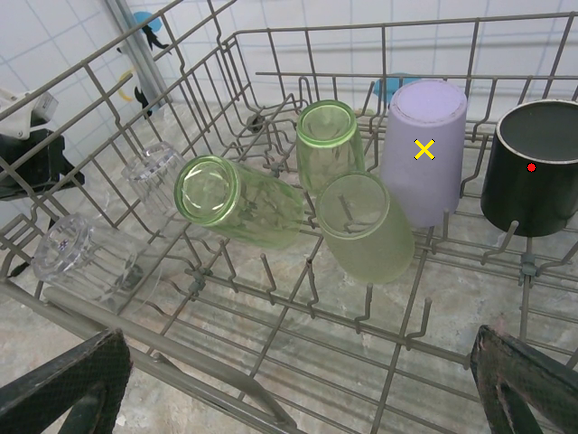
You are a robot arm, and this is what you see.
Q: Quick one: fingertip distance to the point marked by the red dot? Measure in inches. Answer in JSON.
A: {"value_in": 10.7}
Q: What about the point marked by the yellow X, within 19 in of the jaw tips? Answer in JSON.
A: {"value": true}
